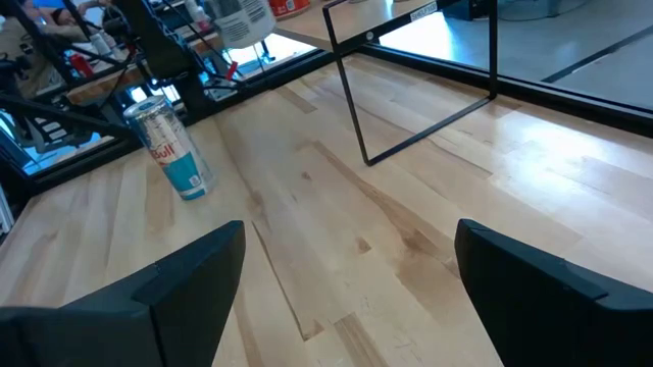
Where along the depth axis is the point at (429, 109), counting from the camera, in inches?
18.1 in from the camera.

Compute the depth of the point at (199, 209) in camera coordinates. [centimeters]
Depth: 43.4 cm.

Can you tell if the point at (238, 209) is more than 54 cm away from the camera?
No.

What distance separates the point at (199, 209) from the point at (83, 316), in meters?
Estimated: 0.416 m.

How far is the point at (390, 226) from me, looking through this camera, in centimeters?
The camera is 31.4 cm from the point at (390, 226).

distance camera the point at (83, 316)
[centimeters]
The camera is 4.0 cm from the point at (83, 316).

